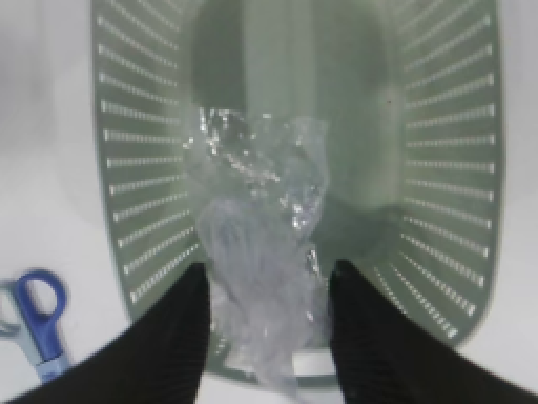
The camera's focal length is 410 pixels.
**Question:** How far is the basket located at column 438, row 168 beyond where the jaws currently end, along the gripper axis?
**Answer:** 91 millimetres

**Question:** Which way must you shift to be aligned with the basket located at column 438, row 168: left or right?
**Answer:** right

